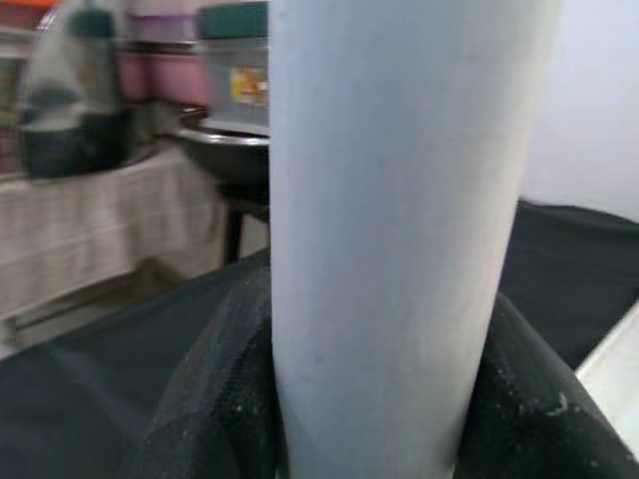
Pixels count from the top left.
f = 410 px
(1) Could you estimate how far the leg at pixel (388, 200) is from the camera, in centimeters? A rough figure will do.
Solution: ~5 cm
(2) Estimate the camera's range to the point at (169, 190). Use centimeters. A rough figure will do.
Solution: ~92 cm
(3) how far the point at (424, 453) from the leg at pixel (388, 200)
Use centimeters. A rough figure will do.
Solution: ~4 cm
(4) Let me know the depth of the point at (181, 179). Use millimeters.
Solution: ~930 mm
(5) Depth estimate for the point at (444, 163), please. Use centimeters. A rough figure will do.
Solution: ~5 cm
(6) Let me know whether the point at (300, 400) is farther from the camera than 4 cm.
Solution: yep
